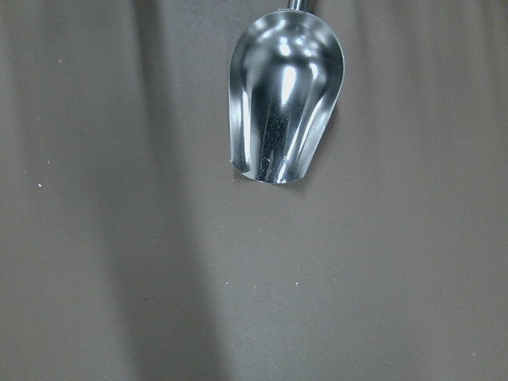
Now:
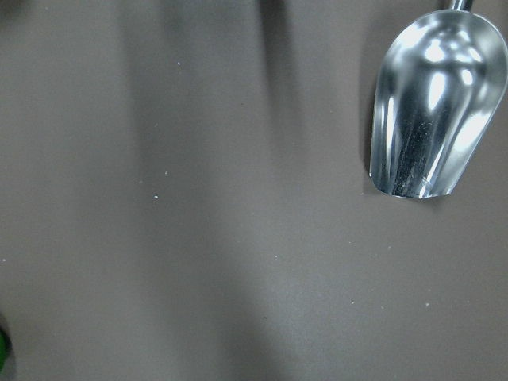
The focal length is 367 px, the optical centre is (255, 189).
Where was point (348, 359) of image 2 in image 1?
[224, 338]
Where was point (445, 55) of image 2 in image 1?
[294, 51]
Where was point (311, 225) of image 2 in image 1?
[186, 210]
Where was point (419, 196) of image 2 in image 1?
[282, 180]
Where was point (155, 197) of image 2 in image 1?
[39, 185]
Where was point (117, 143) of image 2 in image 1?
[2, 134]
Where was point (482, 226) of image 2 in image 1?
[344, 210]
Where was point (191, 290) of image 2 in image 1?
[73, 273]
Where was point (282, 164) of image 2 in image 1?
[157, 153]
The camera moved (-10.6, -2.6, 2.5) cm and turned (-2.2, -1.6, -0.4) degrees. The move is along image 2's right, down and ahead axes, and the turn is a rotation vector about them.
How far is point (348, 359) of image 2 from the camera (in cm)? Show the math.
Same point in image 1: (224, 338)
Lens distortion: small
Without the rotation = (224, 338) rotated by (2.2, 1.6, 0.4) degrees = (234, 321)
Disparity in x = 234 − 348 = -114 px
Pixels from centre = 234 − 255 = -21 px
Depth = (focal length × move right − pixels from centre × move ahead) ÷ disparity = (367 × (-10.6) − (-21) × 2.5) ÷ (-114) = (-3890.2 − (-52.5)) ÷ (-114) = -3837.7 ÷ (-114) = 33.7 cm
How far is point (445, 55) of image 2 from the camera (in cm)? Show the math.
Same point in image 1: (294, 51)
Lens distortion: small
Without the rotation = (294, 51) rotated by (2.2, 1.6, 0.4) degrees = (306, 34)
Disparity in x = 306 − 445 = -139 px
Pixels from centre = 306 − 255 = 51 px
Depth = (focal length × move right − pixels from centre × move ahead) ÷ disparity = (367 × (-10.6) − 51 × 2.5) ÷ (-139) = (-3890.2 − 127.5) ÷ (-139) = -4017.7 ÷ (-139) = 28.9 cm
